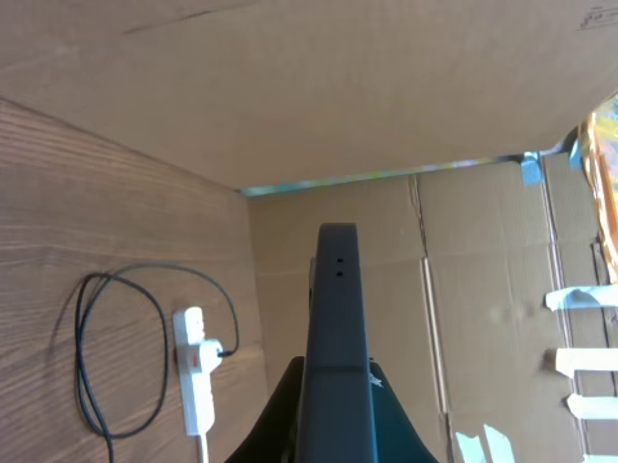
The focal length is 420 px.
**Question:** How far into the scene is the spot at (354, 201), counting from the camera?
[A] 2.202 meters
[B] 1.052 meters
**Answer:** B

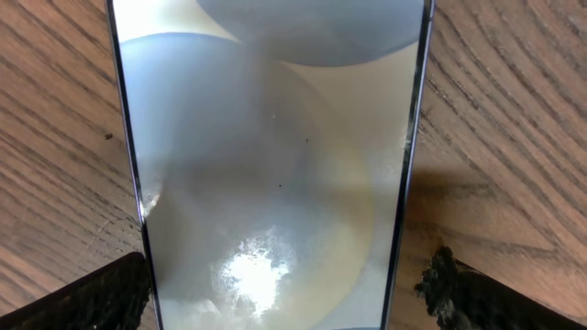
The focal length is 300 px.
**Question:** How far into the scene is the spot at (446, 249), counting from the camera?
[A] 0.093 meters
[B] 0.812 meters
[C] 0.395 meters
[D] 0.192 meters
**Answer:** A

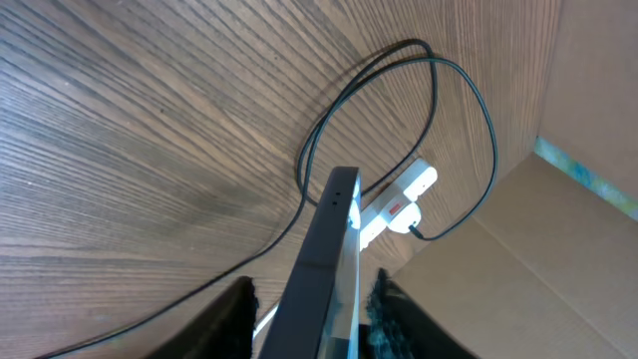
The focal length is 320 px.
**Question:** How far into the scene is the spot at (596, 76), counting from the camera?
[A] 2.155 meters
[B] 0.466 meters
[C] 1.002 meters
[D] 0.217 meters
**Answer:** B

